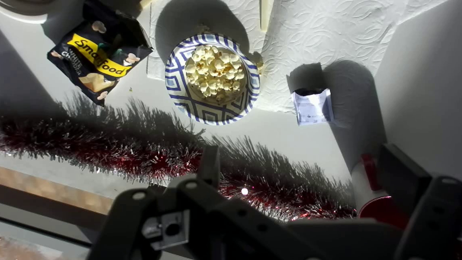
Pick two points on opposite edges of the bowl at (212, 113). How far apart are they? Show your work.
Physical size ≈ 14.8 cm
Edges: (179, 43), (242, 116)
Size in pixels = √((242 − 179)² + (116 − 43)²) = 96 px
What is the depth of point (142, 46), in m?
0.44
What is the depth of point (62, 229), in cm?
66.3
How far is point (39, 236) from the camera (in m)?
0.67
